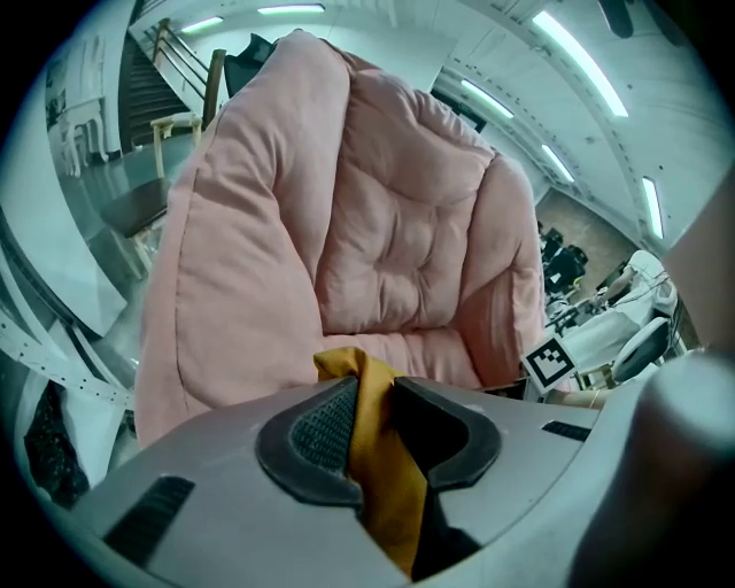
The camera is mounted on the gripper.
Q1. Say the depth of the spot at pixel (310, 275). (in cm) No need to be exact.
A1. 25

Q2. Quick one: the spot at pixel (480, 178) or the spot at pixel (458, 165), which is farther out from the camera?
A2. spot at pixel (480, 178)

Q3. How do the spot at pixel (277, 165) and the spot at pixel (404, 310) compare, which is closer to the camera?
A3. spot at pixel (277, 165)

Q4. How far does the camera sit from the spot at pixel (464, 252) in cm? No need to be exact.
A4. 39

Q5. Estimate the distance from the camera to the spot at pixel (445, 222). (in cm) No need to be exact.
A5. 36

